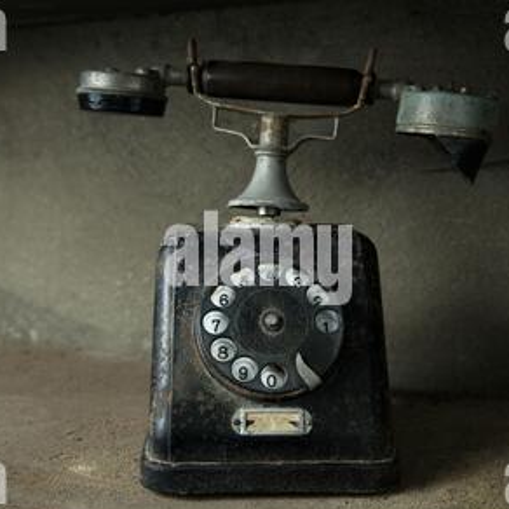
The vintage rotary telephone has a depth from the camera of 774mm.
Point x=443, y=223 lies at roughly 1001mm from the camera.
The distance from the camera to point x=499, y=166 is 983mm.
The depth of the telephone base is 748mm.
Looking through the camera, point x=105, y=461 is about 810mm away.
